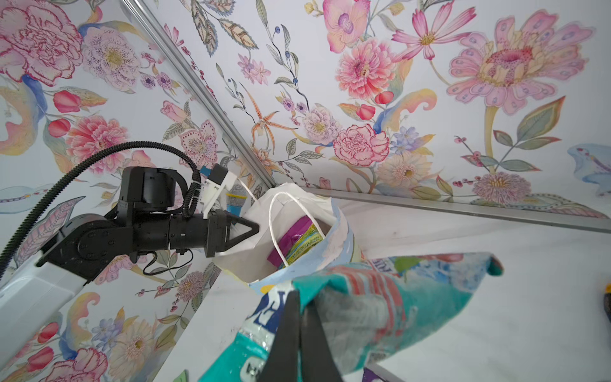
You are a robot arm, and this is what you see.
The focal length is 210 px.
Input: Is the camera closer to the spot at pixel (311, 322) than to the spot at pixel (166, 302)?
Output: Yes
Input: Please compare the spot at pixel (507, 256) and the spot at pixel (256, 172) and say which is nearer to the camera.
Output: The spot at pixel (507, 256)
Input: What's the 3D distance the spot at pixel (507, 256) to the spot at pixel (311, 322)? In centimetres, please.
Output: 52.5 cm
